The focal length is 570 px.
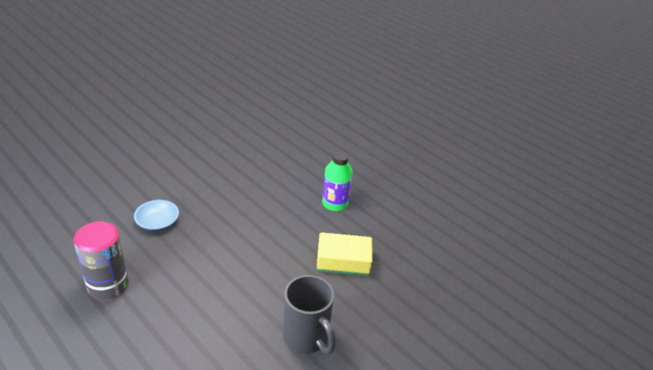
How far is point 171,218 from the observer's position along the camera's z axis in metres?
1.093

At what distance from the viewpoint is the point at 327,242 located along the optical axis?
40.49 inches

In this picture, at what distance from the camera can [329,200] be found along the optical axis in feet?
3.755

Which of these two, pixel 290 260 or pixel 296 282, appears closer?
pixel 296 282

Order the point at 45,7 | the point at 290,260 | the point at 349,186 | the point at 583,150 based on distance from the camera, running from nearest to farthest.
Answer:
the point at 290,260
the point at 349,186
the point at 583,150
the point at 45,7

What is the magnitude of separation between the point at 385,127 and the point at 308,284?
627 millimetres

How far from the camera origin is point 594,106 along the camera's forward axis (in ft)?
5.196

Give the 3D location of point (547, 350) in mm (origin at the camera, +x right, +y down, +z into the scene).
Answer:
(363, 272, 930)

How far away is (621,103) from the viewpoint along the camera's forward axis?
1.610 metres

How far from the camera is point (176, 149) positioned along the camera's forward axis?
1274mm

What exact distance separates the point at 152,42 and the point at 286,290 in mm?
1106

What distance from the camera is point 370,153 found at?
1322 mm

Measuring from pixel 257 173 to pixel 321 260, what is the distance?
0.309 meters

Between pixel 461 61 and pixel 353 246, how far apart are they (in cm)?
94.2

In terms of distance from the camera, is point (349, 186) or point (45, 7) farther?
point (45, 7)

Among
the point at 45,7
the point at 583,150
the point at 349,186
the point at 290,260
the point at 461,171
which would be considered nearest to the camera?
the point at 290,260

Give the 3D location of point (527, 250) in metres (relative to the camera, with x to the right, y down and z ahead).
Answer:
(0.395, 0.129, 1.109)

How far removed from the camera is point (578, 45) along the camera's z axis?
1.903 metres

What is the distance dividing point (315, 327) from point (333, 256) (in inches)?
7.04

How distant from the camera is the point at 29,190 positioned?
113.0 cm

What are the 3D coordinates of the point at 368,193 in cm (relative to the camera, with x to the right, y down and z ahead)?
(9.0, 1.9, 120.7)

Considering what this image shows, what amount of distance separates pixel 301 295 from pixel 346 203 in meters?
0.298
